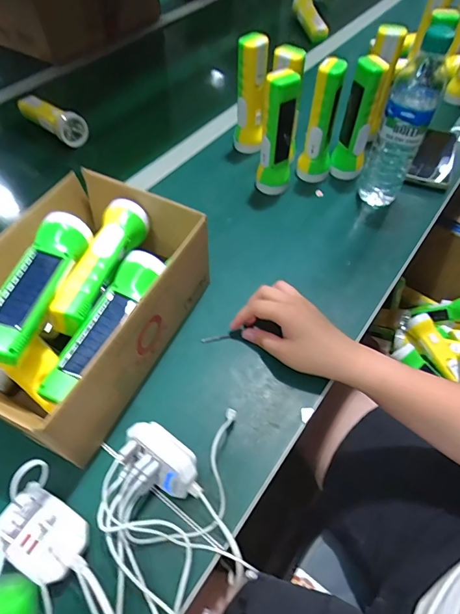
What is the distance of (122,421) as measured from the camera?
0.409 metres

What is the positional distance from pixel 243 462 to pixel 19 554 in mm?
201

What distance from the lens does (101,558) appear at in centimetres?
32.7

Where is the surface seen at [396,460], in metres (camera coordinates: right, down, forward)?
(0.222, 0.204, 0.513)

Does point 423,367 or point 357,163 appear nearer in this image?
point 357,163

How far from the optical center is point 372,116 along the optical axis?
570 millimetres

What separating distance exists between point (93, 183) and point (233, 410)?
31.5cm

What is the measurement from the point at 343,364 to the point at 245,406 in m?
0.113

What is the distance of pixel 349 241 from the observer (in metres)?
0.546

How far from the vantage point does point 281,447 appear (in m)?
0.392

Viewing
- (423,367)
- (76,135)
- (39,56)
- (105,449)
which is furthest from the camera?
(39,56)

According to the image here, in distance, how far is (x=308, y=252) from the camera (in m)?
0.543

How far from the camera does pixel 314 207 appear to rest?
0.582 meters

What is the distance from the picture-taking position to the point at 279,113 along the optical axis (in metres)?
0.512

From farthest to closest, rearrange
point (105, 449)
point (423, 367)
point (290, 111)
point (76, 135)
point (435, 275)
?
point (435, 275) > point (423, 367) > point (76, 135) > point (290, 111) > point (105, 449)

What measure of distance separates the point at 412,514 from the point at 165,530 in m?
0.308

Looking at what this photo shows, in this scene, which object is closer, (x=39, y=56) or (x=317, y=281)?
(x=317, y=281)

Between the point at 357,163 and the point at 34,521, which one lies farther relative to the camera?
the point at 357,163

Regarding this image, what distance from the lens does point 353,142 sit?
58.0cm

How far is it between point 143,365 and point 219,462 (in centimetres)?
12.6

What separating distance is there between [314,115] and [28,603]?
59.6cm

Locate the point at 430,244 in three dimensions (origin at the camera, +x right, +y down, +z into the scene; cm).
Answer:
(50.6, -15.7, 97.4)

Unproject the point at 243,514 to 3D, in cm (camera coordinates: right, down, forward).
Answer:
(1.2, 19.1, 35.7)
